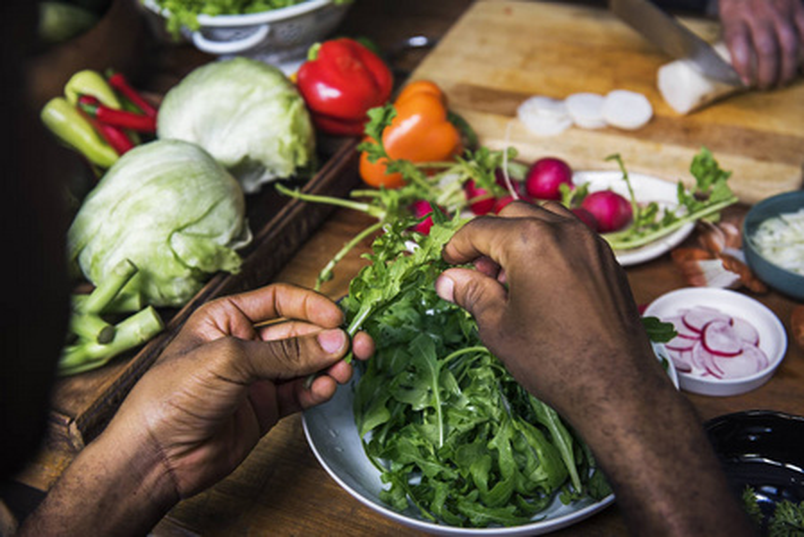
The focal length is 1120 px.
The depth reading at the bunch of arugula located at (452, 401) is 74 cm.
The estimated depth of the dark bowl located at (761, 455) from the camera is 73 cm.
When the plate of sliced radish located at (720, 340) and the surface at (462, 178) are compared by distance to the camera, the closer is the plate of sliced radish located at (720, 340).
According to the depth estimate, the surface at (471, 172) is 97 cm from the camera.
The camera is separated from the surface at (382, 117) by 93 cm.
